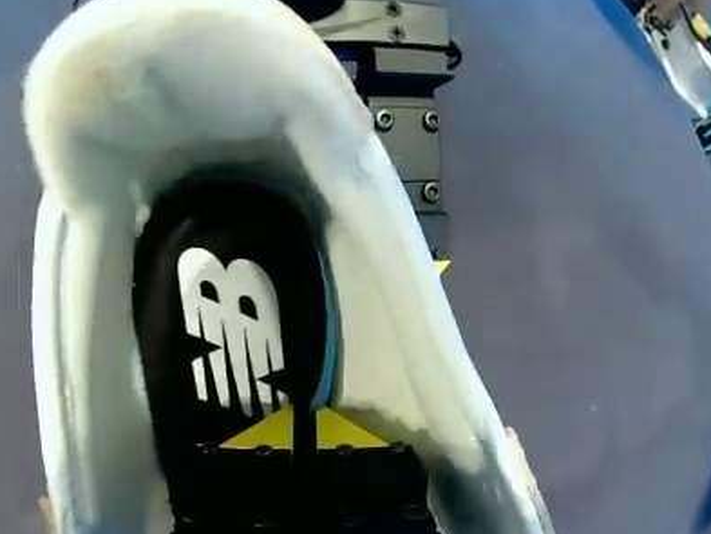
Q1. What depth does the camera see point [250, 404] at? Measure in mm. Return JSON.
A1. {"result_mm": 98}

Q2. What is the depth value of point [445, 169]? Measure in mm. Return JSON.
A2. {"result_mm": 171}

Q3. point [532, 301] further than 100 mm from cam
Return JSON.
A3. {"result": true}

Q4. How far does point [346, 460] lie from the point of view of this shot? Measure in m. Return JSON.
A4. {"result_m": 0.078}

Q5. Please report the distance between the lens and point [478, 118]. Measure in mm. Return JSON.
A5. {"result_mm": 181}

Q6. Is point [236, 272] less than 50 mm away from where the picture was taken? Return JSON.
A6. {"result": false}

